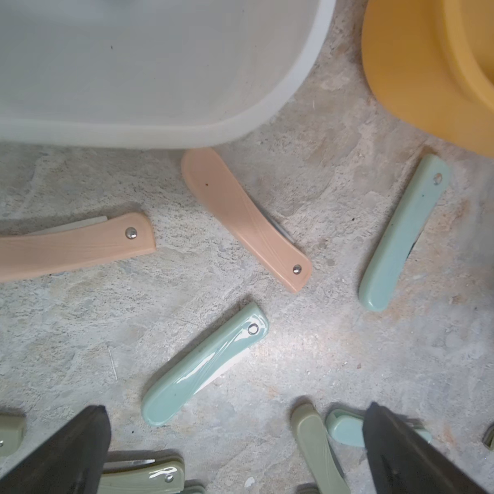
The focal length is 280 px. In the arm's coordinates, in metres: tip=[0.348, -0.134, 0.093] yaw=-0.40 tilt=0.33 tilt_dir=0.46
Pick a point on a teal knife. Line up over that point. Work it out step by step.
Teal knife: pixel (244, 330)
Where the gripper would land: (209, 314)
Offset right in the picture ≈ 0.020 m
Offset up in the picture ≈ -0.008 m
Picture right, in the arm's axes = (cos(yaw), sin(yaw)) = (cos(-0.40), sin(-0.40)) = (0.921, -0.389)
Picture up, in the arm's axes = (-sin(yaw), cos(yaw)) = (0.389, 0.921)
Move = offset right × picture right + offset up × picture up = 0.020 × (0.921, -0.389) + (-0.008) × (0.389, 0.921) = (0.015, -0.015) m
Target = tip + move = (0.348, -0.134) + (0.015, -0.015) = (0.363, -0.149) m
Distance to move = √(0.015² + (-0.015)²) = 0.021 m
Already lined up (within 0.02 m)? 0.021 ≥ 0.02, so no
